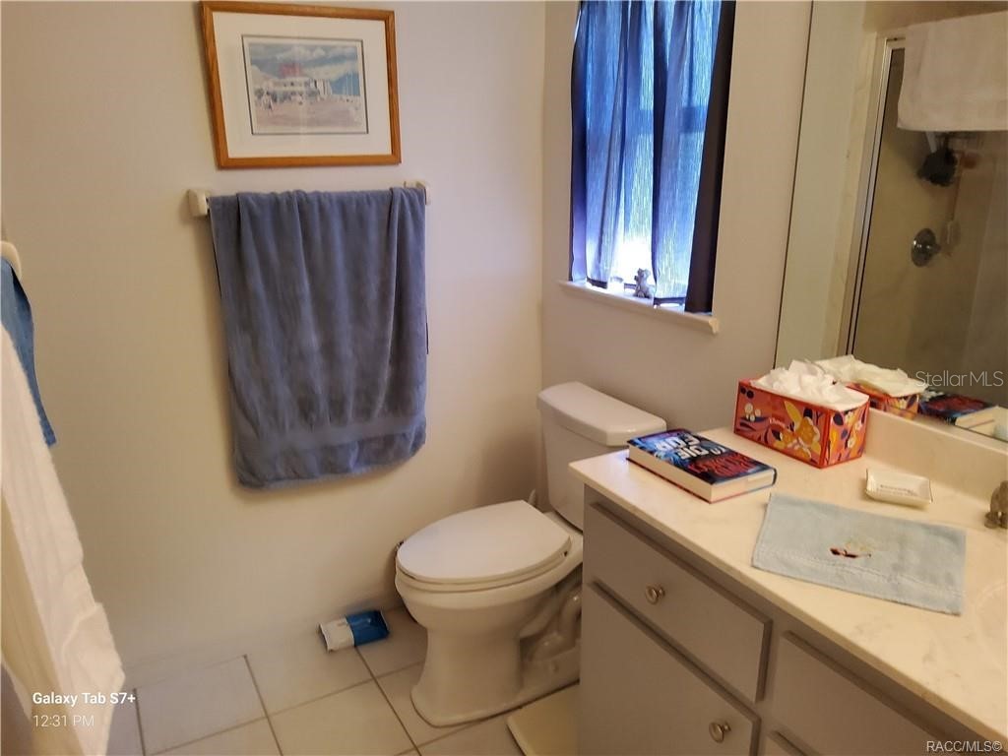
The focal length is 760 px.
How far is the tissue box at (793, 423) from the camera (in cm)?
156.1
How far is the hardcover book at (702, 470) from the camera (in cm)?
144.9
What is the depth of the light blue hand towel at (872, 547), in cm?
118.1
